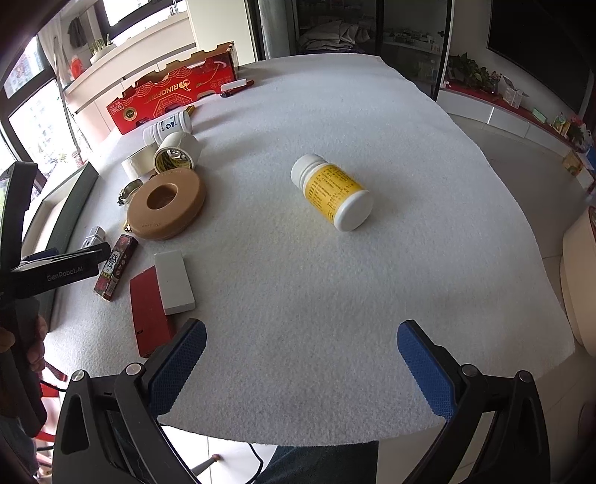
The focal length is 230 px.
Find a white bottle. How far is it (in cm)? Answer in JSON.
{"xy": [338, 197], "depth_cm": 14.1}
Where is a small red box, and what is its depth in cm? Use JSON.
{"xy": [185, 81], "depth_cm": 30.7}
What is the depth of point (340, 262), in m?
0.155
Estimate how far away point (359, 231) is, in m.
0.166
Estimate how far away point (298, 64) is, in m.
0.412
